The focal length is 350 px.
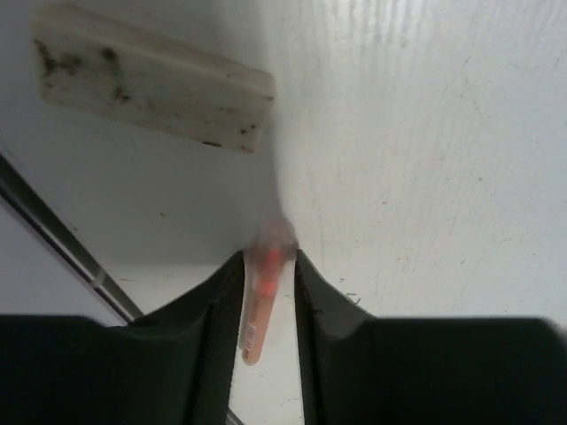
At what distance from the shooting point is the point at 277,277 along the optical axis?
0.157m

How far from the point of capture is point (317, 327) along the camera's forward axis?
0.070 meters

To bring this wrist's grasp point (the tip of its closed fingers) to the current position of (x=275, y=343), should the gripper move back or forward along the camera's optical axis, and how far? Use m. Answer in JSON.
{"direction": "forward", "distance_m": 0.066}

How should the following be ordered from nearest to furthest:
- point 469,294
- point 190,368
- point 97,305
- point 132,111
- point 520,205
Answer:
point 190,368 < point 132,111 < point 520,205 < point 97,305 < point 469,294

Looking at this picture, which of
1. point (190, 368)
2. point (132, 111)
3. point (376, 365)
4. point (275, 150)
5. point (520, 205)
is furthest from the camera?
point (520, 205)

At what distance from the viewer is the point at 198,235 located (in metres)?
0.135

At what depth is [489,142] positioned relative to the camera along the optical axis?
115 mm

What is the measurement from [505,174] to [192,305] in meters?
0.118

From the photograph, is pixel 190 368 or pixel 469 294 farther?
pixel 469 294

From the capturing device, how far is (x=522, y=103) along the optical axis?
0.105m

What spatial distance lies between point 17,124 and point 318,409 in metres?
0.106

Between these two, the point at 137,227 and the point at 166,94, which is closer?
the point at 166,94

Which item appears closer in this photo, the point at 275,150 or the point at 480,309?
the point at 275,150

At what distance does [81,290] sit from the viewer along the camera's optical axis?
15.2 cm

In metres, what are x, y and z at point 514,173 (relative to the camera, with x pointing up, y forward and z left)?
(0.016, 0.126, -0.085)

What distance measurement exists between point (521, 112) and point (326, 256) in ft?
0.287

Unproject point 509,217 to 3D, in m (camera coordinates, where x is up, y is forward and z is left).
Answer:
(0.000, 0.145, -0.095)

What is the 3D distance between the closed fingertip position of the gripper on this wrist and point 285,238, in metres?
0.013

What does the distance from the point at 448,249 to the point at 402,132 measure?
0.074 m

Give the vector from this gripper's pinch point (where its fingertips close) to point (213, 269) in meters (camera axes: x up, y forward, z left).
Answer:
(-0.006, 0.003, 0.025)

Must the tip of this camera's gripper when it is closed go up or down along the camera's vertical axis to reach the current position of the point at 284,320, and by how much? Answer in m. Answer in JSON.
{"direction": "down", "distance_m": 0.040}

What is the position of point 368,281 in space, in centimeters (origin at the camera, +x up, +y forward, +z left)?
(-3.1, 17.1, -4.2)

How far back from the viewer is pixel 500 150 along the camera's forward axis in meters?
0.118

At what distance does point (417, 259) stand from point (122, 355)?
0.474 ft

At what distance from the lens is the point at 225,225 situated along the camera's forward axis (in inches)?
5.22

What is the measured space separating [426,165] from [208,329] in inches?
3.52

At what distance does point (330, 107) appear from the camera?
100 mm
